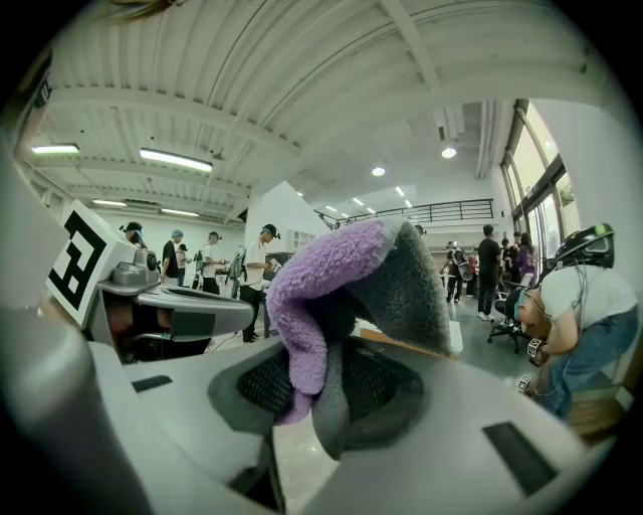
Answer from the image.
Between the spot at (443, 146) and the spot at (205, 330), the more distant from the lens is the spot at (443, 146).
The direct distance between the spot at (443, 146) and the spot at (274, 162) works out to 4.76 m.
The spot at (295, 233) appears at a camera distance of 4.45 m.
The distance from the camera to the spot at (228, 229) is 4.64 m.
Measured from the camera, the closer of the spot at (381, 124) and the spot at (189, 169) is the spot at (381, 124).
